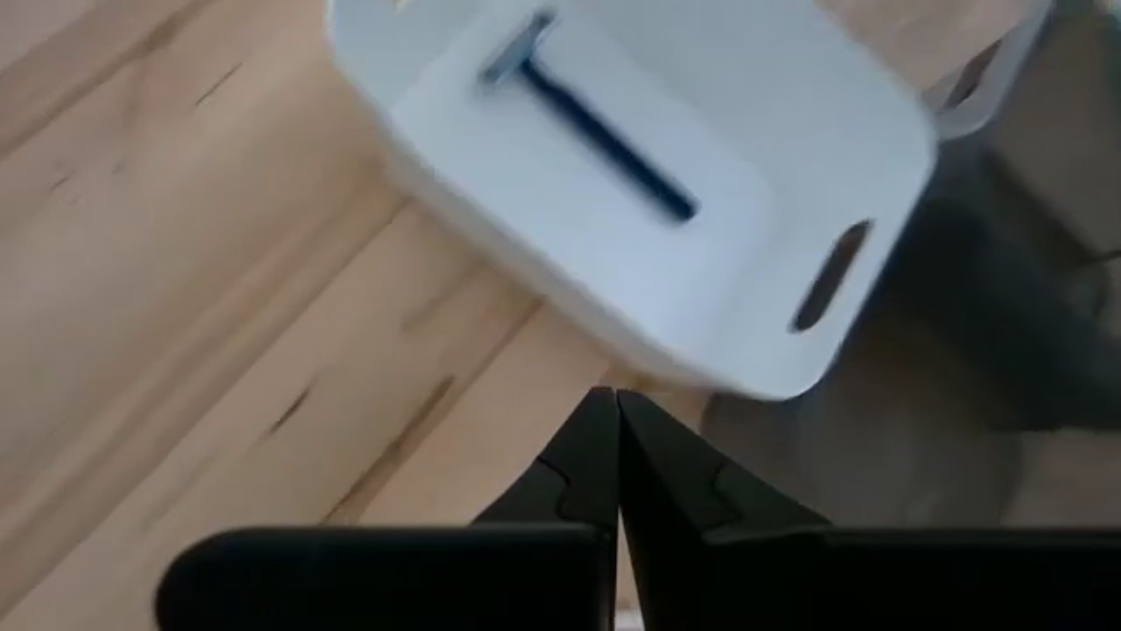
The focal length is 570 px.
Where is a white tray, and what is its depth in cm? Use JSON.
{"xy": [733, 85], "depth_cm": 25.6}
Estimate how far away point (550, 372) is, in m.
0.247
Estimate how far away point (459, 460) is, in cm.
23.2
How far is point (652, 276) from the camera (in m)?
0.262
